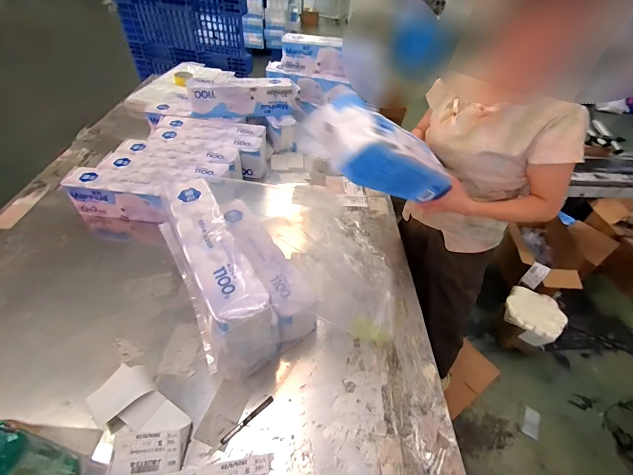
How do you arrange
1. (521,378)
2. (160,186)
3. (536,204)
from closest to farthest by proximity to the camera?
(536,204)
(160,186)
(521,378)

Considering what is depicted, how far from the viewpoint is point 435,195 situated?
2.817 ft

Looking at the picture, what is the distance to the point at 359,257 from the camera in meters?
1.008

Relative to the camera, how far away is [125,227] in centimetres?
110.5

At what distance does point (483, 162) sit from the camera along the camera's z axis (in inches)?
32.13

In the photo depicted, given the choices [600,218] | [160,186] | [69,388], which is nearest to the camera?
[69,388]

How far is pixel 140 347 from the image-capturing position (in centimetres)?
77.4

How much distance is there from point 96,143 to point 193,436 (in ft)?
4.880

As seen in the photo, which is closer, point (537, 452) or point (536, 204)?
point (536, 204)

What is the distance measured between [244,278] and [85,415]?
439mm

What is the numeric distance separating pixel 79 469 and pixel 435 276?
100.7cm

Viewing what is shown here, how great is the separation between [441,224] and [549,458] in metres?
1.343

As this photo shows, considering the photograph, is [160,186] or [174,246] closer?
[174,246]

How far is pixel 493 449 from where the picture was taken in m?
1.383

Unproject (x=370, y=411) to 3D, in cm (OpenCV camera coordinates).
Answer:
(12.3, 39.4, 69.5)

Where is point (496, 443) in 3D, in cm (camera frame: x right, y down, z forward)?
(82.0, 94.1, 140.2)

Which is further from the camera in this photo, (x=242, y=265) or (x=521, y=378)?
(x=521, y=378)

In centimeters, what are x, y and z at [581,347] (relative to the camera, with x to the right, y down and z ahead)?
(152.3, 62.9, 176.1)

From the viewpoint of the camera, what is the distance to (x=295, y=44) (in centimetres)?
144.7

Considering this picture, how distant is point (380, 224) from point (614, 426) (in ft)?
5.321

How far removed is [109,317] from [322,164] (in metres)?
0.989

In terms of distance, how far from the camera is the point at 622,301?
73.35 inches

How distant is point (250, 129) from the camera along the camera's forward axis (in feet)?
4.511
